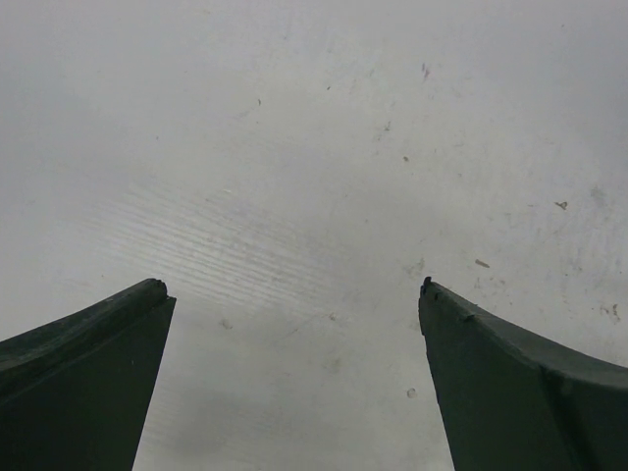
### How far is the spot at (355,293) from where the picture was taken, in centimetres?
29.6 cm

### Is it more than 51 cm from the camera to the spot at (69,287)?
no

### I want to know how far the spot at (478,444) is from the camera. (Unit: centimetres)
9.6 cm

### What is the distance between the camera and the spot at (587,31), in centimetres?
38.2 cm

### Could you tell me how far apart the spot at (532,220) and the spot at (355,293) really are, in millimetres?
160 mm

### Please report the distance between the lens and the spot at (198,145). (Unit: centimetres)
28.4 cm

